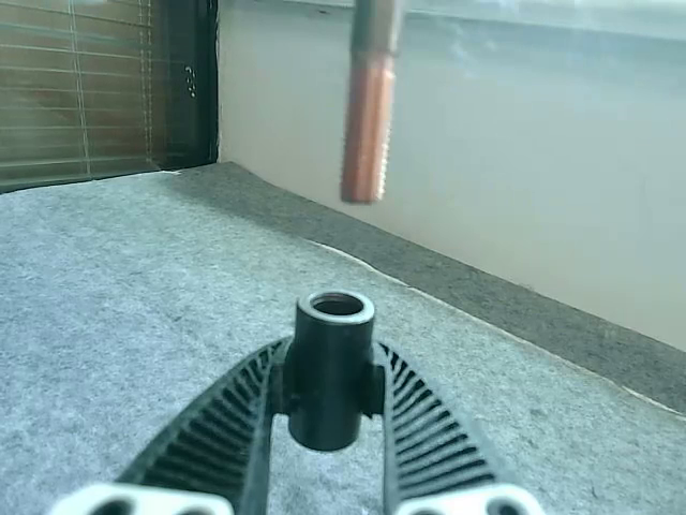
Quick check: width of the black tubular sleeve?
(A) 2 cm
(B) 1 cm
(A)
Work out how far the black tubular sleeve is from the camera's viewpoint.
(A) 11 cm
(B) 7 cm
(A)
If you measured the black tubular sleeve with a tape, what would you get along its longest side?
(A) 4 cm
(B) 6 cm
(C) 2 cm
(A)
